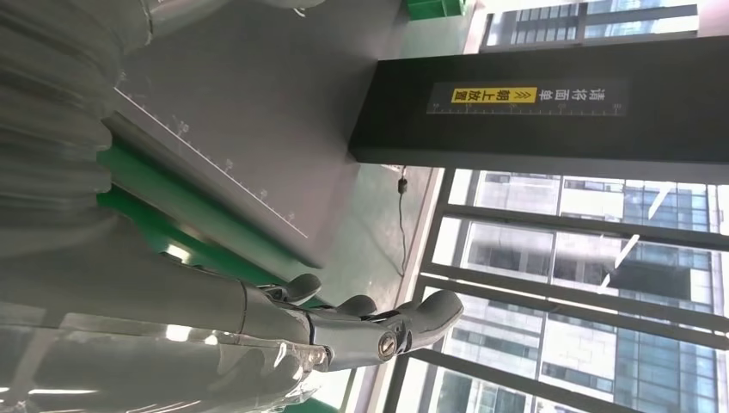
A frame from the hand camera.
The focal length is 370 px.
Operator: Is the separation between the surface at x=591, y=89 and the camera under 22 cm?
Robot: Nope.
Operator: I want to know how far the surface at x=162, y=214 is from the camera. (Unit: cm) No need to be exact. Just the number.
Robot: 29
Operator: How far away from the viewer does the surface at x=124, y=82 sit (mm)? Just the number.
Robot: 210
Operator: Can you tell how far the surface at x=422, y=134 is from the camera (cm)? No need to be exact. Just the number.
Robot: 42
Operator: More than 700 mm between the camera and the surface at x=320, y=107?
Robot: Nope.
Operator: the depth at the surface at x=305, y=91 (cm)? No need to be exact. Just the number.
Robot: 36
